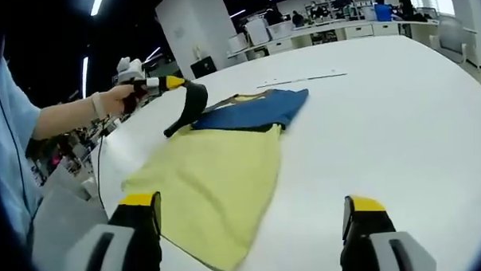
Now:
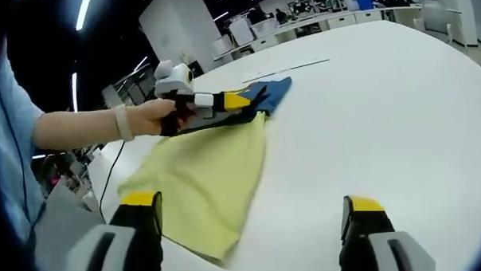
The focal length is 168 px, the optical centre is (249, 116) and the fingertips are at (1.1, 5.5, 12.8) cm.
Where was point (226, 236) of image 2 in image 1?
[235, 249]
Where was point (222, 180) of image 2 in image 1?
[233, 191]
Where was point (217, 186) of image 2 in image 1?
[227, 197]
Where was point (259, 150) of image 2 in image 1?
[273, 165]
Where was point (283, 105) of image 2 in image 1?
[299, 119]
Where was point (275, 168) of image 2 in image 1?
[288, 186]
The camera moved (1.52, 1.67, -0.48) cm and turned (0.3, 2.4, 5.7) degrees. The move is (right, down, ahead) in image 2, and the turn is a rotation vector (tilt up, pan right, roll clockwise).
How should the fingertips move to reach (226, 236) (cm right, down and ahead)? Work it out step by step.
In image 1: (235, 249)
Lens distortion: too large to triangulate
Depth: about 13.1 cm
Right of the camera: about -2.2 cm
Down from the camera: about 11.4 cm
From the fingertips = (right, down, depth) - fingertips = (-2.2, 11.4, 13.1) - (1.1, 5.5, 12.8) = (-3.3, 5.9, 0.3) cm
Between the fingers? no
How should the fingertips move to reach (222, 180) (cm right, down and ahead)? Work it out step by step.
In image 1: (233, 191)
Lens distortion: too large to triangulate
Depth: about 20.1 cm
Right of the camera: about -3.4 cm
Down from the camera: about 8.1 cm
From the fingertips = (right, down, depth) - fingertips = (-3.4, 8.1, 20.1) - (1.1, 5.5, 12.8) = (-4.5, 2.6, 7.3) cm
Between the fingers? no
